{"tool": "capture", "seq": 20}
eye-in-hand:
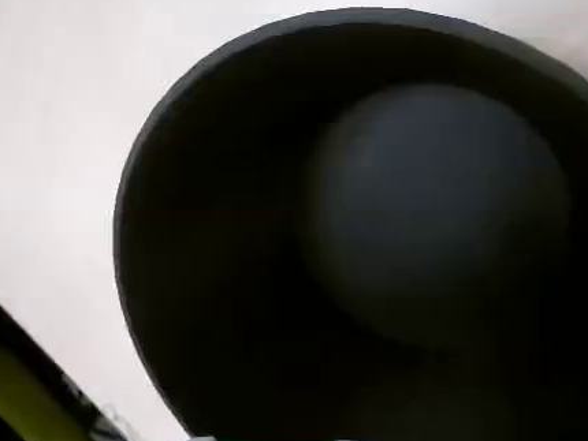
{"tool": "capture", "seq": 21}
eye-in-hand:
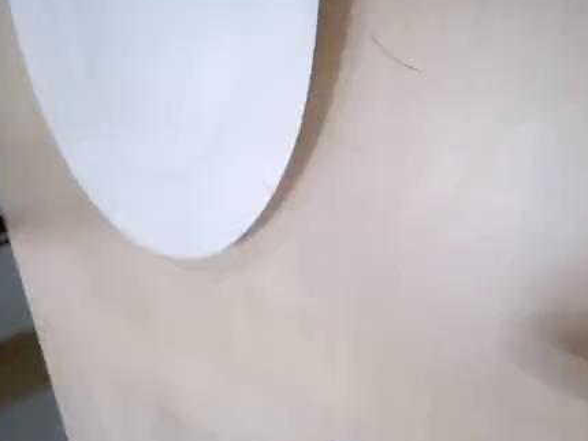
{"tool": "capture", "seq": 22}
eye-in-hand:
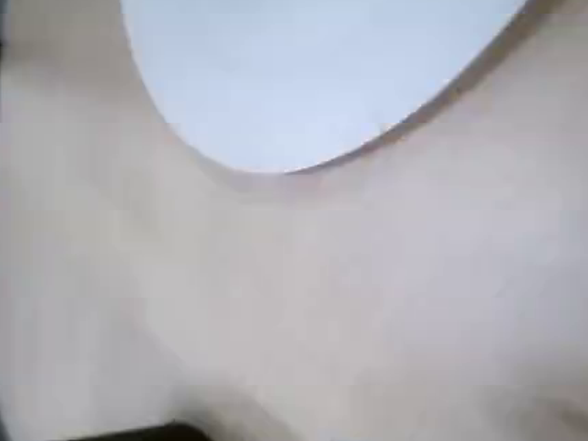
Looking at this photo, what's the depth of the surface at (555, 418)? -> 4.7 in
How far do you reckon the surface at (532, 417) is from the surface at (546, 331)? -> 0.9 in
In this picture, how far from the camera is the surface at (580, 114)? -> 4.7 in
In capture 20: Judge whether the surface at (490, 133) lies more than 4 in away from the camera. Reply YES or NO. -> YES
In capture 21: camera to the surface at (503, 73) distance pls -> 4.5 in
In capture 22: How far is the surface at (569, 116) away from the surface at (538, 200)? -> 0.7 in
